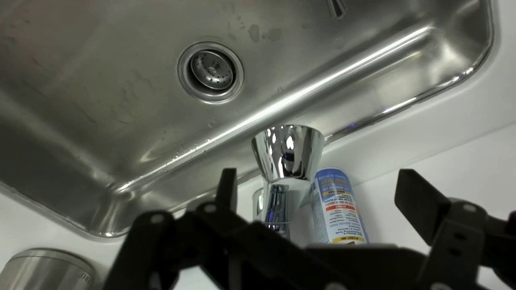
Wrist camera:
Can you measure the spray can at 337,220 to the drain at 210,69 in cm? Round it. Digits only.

32

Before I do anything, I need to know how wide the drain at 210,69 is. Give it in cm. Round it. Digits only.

11

